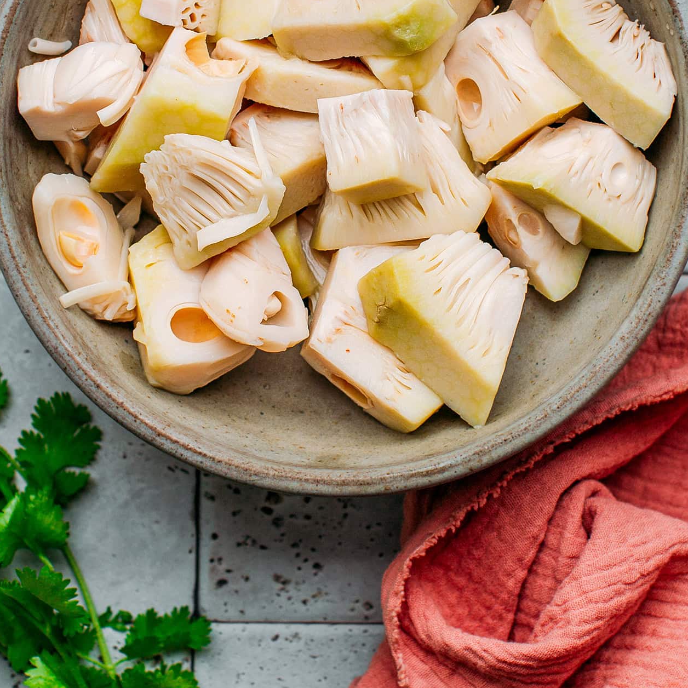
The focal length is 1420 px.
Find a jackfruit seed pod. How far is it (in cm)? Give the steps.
Location: (176, 321)
Edges: (143, 238), (202, 385)
Size in the image = sqrt((202 - 143)^2 + (385 - 238)^2) = 158 px
Real size: about 4.6 cm
Depth = focal length * real size / size in the image = 1420 * 4.6 / 158 = 41.3 cm
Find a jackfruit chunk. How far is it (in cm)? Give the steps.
Location: (449, 317)
Edges: (418, 246), (489, 412)
Size in the image = sqrt((489 - 418)^2 + (412 - 246)^2) = 181 px
Real size: about 5.1 cm
Depth = focal length * real size / size in the image = 1420 * 5.1 / 181 = 40.0 cm
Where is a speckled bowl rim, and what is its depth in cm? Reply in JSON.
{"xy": [543, 412], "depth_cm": 39.4}
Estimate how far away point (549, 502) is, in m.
0.441
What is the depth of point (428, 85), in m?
0.424
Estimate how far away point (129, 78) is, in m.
0.416
